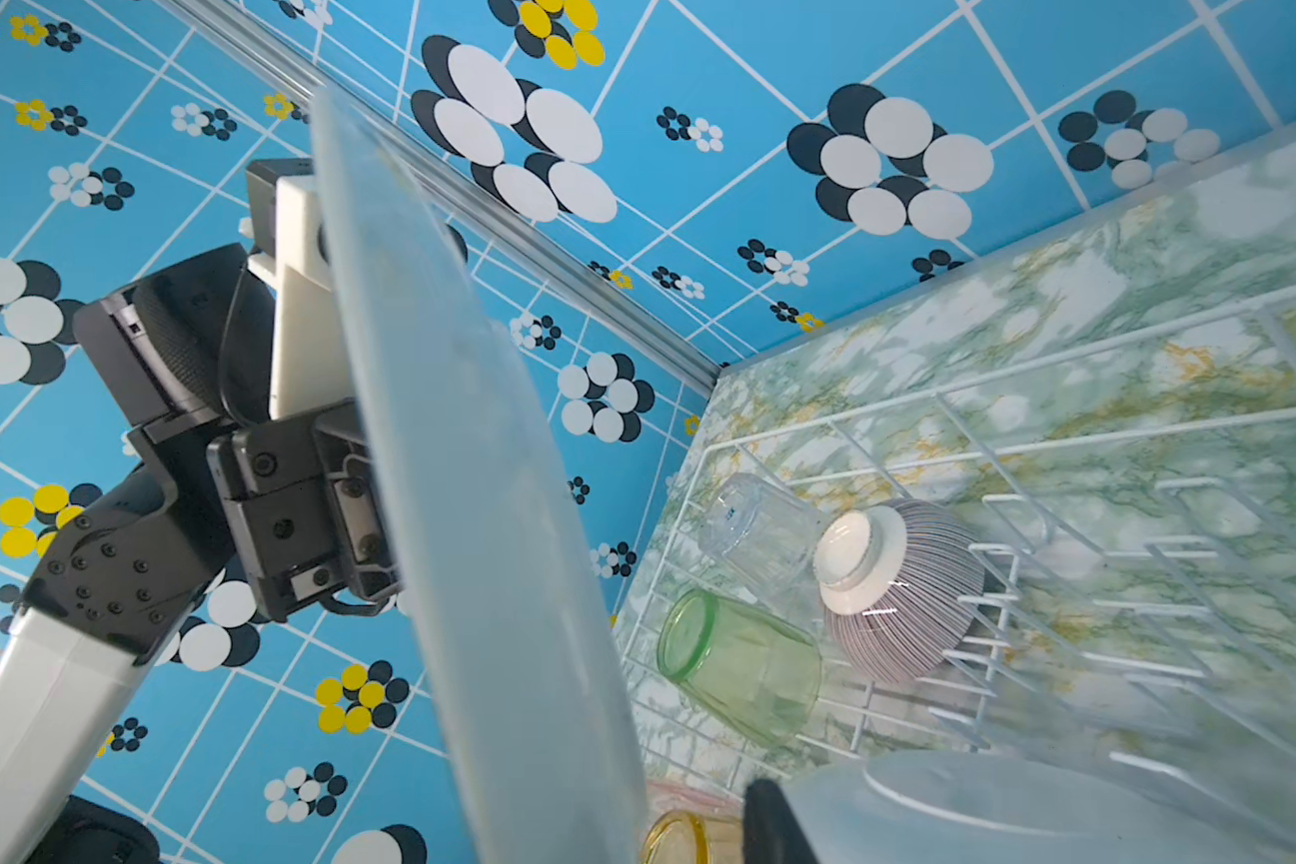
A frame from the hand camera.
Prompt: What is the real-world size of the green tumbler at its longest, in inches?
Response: 4.4

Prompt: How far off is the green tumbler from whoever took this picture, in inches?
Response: 17.4

